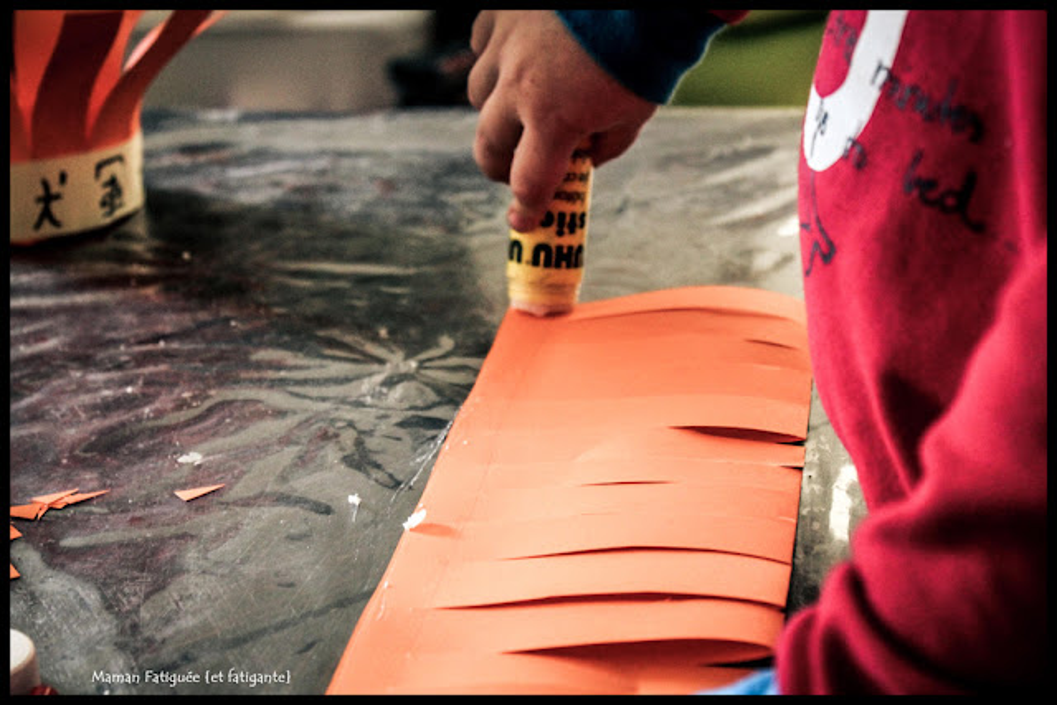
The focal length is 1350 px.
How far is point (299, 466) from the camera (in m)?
0.429
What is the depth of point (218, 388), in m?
0.477
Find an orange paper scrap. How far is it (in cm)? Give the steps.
Pixel: (605, 506)
Edge pixels: (327, 690), (803, 321)
Size in pixels = sqrt((803 - 327)^2 + (690 - 321)^2) = 602 px
True size ≈ 18.0 cm
Distance from the camera = focal length * true size / size in pixels = 1350 * 18.0 / 602 = 40.4 cm
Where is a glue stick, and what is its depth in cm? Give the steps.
Pixel: (554, 248)
Edge pixels: (530, 312), (587, 152)
Size in pixels = sqrt((587 - 530)^2 + (312 - 152)^2) = 170 px
True size ≈ 6.6 cm
Distance from the camera = focal length * true size / size in pixels = 1350 * 6.6 / 170 = 52.4 cm
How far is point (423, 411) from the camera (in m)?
0.462
